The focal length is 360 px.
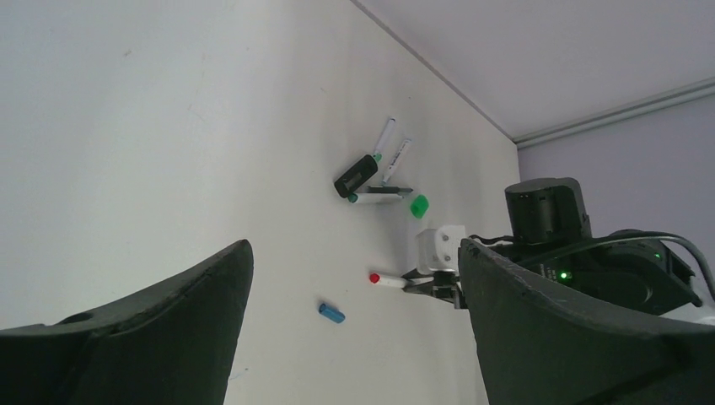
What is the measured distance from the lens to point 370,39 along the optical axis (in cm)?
55.8

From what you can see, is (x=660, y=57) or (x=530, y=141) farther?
(x=530, y=141)

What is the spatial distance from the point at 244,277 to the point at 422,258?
0.25 m

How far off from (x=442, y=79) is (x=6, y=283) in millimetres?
692

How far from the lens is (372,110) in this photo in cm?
52.7

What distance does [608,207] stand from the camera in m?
0.82

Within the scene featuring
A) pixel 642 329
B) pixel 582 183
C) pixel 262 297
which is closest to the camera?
pixel 642 329

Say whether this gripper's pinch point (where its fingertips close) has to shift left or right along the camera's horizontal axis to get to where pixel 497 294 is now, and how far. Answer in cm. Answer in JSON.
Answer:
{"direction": "right", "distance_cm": 4.3}

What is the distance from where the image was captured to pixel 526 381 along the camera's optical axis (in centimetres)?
9.0

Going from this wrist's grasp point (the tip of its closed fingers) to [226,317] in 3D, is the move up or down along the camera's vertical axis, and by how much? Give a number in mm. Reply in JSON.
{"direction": "down", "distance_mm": 20}

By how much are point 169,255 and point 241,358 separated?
0.11 metres

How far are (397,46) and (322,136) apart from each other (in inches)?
10.51

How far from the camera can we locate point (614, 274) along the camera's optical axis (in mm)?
337

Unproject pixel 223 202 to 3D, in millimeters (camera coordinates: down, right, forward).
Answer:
(-2, -127, 338)

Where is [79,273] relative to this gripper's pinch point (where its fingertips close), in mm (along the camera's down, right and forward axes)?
(31, -195, 103)

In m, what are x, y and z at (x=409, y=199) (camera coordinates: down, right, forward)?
(-0.007, 0.076, 0.554)

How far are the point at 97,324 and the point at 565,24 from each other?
735 millimetres

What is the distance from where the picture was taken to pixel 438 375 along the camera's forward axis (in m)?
0.53

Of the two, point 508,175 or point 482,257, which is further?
point 508,175

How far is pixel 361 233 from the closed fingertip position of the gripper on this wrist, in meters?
0.32

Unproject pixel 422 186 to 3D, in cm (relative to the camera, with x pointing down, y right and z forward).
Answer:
(-2.9, 10.3, 58.9)

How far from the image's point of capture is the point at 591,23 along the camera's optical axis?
0.59m

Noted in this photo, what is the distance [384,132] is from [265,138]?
0.673 ft

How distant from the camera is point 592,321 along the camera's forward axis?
0.223ft

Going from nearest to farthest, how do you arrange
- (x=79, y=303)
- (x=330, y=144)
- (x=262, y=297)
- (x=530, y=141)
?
(x=79, y=303), (x=262, y=297), (x=330, y=144), (x=530, y=141)

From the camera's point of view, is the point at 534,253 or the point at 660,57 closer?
the point at 534,253

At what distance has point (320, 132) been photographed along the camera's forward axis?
446 millimetres
